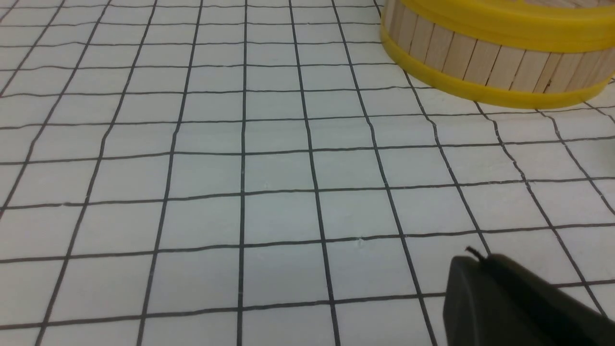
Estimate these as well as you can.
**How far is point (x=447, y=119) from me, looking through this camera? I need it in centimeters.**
Somewhere near 35.5 cm.

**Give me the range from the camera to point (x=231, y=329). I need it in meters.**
About 0.222 m.

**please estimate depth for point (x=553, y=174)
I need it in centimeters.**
Roughly 31.4 cm.

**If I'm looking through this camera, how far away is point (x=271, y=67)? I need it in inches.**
Around 15.7 in.

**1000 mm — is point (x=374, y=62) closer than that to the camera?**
yes

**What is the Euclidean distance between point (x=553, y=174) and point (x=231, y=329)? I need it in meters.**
About 0.248 m.

